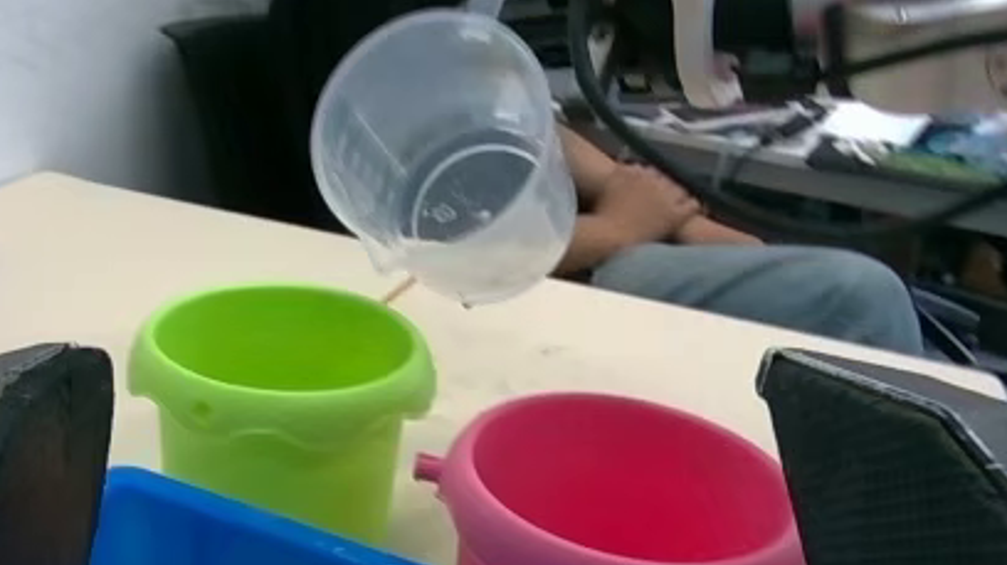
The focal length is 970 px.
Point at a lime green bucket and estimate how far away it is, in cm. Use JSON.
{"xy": [297, 405], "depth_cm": 32.8}
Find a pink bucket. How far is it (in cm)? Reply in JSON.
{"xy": [615, 509], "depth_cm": 35.7}
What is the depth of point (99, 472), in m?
0.10
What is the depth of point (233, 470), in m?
0.34
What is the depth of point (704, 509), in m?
0.33
